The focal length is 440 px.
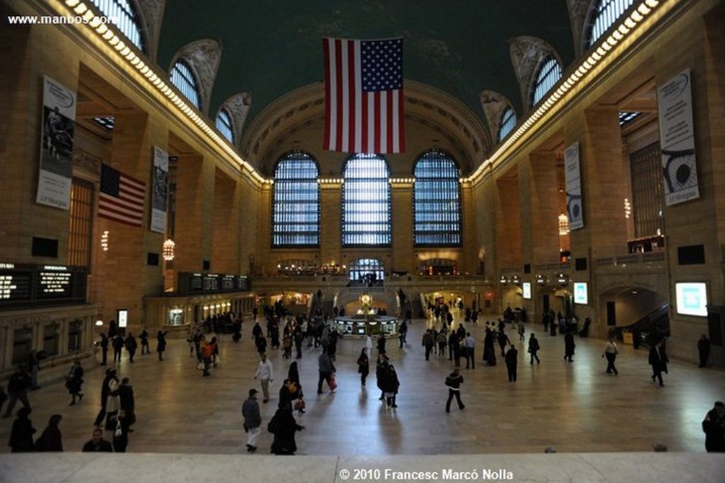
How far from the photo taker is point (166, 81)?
72.6 feet

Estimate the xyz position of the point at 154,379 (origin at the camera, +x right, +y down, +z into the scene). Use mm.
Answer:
(-5708, 3773, 11933)

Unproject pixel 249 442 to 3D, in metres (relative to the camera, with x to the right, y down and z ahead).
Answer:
(-1.72, 3.06, 6.62)

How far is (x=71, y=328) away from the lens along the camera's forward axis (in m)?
13.3

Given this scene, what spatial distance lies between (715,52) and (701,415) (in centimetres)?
1175

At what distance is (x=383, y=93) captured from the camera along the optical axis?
14.9 m

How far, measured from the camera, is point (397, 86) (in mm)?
14796

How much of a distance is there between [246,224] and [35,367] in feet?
95.1

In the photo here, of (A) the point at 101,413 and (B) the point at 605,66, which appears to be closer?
(A) the point at 101,413

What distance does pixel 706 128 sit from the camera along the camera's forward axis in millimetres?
13843

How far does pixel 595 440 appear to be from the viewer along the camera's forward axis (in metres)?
7.10

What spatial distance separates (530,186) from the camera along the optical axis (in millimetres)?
28852

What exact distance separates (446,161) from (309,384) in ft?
127

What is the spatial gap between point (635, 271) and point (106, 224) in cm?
3106

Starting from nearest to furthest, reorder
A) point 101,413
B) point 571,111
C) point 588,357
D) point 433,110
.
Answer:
point 101,413 < point 588,357 < point 571,111 < point 433,110

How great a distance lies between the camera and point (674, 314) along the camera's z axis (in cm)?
1508

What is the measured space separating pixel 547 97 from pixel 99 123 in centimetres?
2702

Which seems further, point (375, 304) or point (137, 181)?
point (375, 304)

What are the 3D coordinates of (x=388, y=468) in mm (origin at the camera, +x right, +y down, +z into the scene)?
(184, 1601, 3079)

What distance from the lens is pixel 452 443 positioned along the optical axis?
698 centimetres

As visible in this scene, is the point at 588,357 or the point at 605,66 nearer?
the point at 588,357

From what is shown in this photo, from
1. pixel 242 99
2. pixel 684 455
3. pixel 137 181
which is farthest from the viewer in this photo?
pixel 242 99

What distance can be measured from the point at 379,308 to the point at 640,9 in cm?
2225
